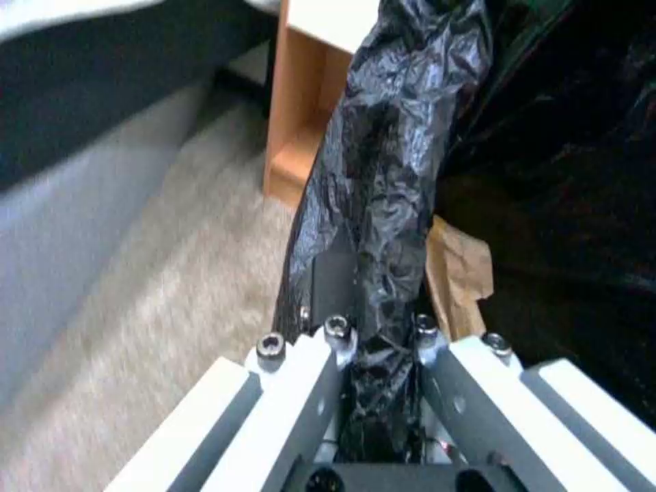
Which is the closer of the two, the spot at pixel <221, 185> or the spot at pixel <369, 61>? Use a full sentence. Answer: The spot at pixel <221, 185> and the spot at pixel <369, 61> differ in depth, and the closer of them is the spot at pixel <369, 61>.
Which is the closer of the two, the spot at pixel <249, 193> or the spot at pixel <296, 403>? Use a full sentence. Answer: The spot at pixel <249, 193> and the spot at pixel <296, 403> differ in depth, and the closer of them is the spot at pixel <296, 403>.
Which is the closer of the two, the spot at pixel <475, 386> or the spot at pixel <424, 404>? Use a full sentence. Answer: The spot at pixel <475, 386> and the spot at pixel <424, 404> differ in depth, and the closer of them is the spot at pixel <475, 386>.
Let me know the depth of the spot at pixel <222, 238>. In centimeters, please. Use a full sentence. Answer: In camera coordinates, the spot at pixel <222, 238> has a depth of 62 cm.
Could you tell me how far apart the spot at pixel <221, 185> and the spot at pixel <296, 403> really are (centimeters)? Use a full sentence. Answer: The actual distance between the spot at pixel <221, 185> and the spot at pixel <296, 403> is close to 69 cm.
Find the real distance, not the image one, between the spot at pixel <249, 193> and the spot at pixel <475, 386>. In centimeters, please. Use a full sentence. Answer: As the crow flies, the spot at pixel <249, 193> to the spot at pixel <475, 386> is 69 cm.
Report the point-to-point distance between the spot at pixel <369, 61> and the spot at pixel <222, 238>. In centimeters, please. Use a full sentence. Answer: The direct distance between the spot at pixel <369, 61> and the spot at pixel <222, 238> works out to 54 cm.
